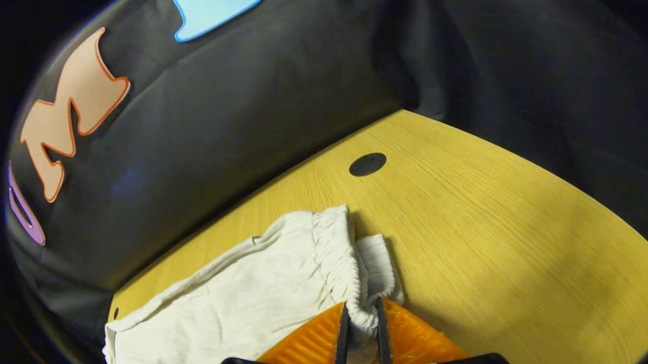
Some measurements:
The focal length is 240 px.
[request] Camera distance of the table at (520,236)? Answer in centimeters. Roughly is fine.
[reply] I'd say 13 cm.
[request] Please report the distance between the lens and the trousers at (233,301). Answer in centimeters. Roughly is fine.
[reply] Maybe 19 cm.
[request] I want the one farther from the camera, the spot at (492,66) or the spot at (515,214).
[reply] It's the spot at (492,66).
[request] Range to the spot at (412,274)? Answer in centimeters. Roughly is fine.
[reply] 16 cm from the camera.
